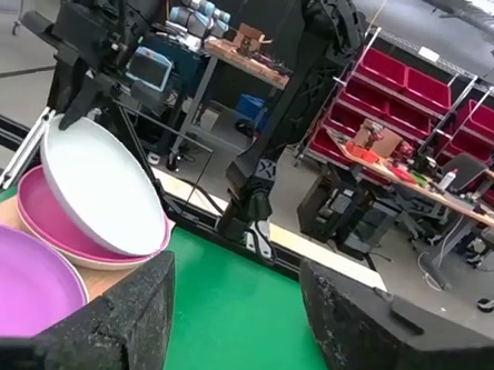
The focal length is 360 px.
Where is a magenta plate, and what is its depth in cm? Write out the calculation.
Pixel: (46, 217)
Opposite edges: (19, 185), (118, 263)
Size in pixels = sqrt((118 - 19)^2 + (263 - 185)^2) = 126 px
Real size ≈ 15.1 cm
Depth = focal length * real size / size in pixels = 360 * 15.1 / 126 = 43.1 cm
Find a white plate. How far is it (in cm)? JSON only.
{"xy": [98, 179], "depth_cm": 48.7}
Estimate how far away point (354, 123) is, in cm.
384.1
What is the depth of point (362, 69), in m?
3.709
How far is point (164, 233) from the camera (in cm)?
49.8
